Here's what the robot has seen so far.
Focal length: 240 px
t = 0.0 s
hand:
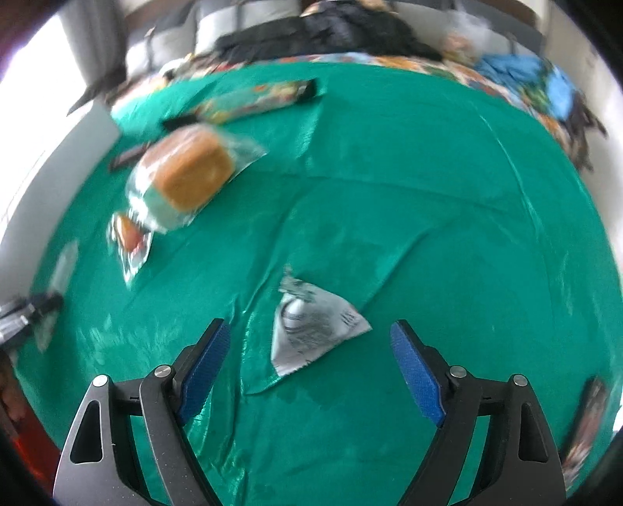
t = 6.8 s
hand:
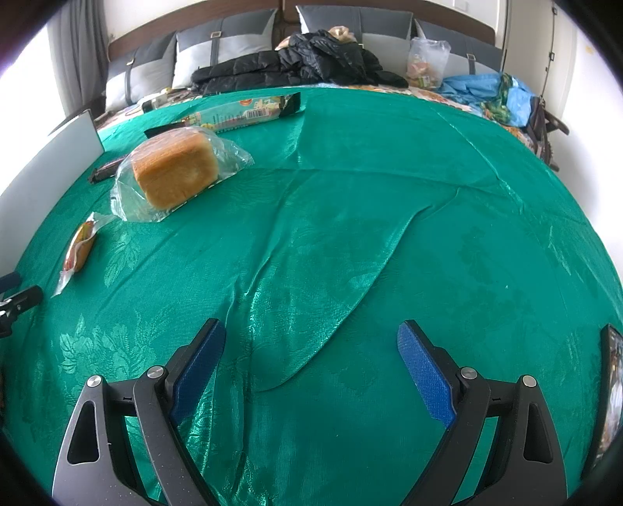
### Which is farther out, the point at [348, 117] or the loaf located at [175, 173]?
The point at [348, 117].

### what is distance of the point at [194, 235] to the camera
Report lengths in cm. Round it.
15 cm.

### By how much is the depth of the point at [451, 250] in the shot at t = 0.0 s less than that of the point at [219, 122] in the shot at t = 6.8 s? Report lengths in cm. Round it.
10 cm.

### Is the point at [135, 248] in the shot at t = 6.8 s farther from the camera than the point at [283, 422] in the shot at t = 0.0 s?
Yes.

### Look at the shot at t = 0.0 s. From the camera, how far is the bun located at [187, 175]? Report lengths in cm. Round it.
16 cm.

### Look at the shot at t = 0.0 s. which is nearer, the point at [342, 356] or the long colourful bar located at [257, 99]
The point at [342, 356].

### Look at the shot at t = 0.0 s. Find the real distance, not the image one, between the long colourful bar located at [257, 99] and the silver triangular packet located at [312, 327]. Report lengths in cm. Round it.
27 cm.

